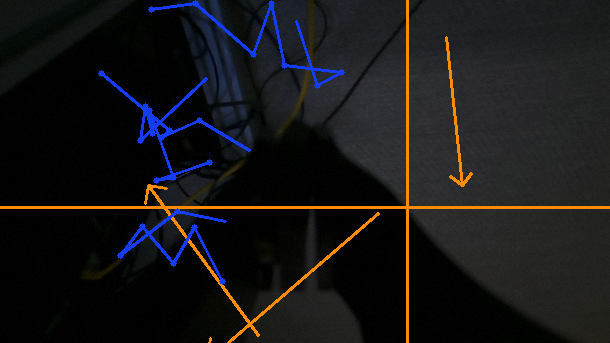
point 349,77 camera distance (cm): 65.3
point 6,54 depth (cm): 18.8
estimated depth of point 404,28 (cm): 59.6
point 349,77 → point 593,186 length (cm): 54.4
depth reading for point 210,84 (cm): 63.6
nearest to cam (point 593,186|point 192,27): point 192,27
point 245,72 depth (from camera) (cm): 64.5
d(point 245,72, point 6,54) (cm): 47.2
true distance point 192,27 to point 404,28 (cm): 32.3
